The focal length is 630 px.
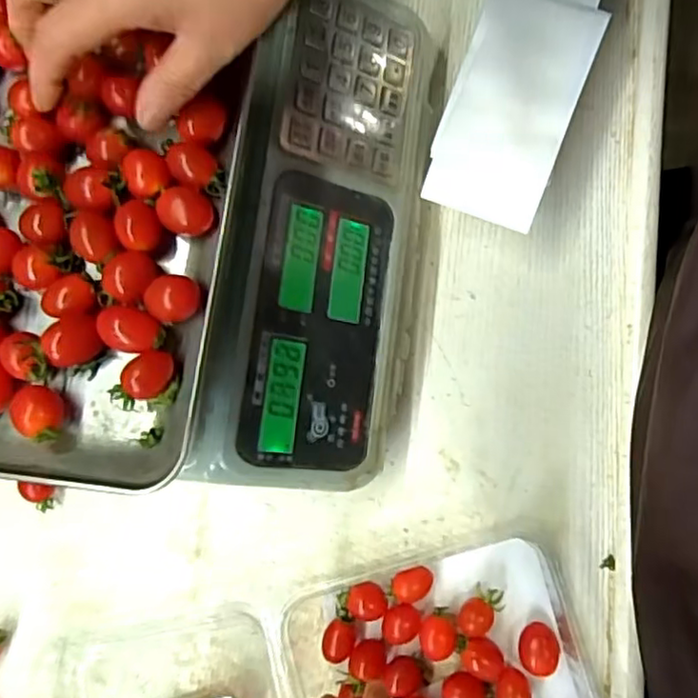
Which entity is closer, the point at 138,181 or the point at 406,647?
the point at 138,181

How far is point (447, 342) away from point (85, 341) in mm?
230

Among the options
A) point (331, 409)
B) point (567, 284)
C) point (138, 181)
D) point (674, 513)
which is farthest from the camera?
point (567, 284)

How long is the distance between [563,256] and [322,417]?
8.11 inches

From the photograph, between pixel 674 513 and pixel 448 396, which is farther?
pixel 448 396

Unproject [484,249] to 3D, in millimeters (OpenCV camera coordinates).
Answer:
(99, -72, 439)

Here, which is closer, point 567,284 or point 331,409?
point 331,409

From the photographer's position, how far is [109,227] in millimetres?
333

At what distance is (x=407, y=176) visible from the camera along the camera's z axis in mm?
421

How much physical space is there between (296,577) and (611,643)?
8.19 inches

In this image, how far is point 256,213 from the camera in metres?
0.37

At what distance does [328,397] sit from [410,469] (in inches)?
3.42

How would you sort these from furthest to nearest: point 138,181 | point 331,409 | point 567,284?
point 567,284 > point 331,409 > point 138,181

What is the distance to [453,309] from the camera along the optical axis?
0.44m

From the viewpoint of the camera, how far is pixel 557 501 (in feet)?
1.37

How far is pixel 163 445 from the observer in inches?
12.81

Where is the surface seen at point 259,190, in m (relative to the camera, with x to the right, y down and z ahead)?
(-0.051, -0.094, 0.370)

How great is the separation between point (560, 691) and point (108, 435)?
0.31 m

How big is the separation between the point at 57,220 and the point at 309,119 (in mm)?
157

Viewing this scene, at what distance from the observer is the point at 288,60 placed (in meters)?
0.38

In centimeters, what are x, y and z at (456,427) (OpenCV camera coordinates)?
(7.6, 5.3, 43.2)

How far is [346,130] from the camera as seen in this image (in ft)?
1.31

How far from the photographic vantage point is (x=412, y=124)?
1.393 feet
